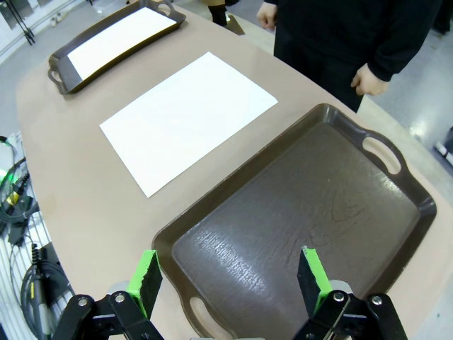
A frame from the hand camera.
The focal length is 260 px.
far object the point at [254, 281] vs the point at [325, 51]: point at [325, 51]
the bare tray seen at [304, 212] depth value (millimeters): 366
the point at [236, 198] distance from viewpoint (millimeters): 397
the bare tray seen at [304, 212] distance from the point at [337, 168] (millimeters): 93
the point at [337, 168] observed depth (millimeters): 384
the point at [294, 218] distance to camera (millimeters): 365
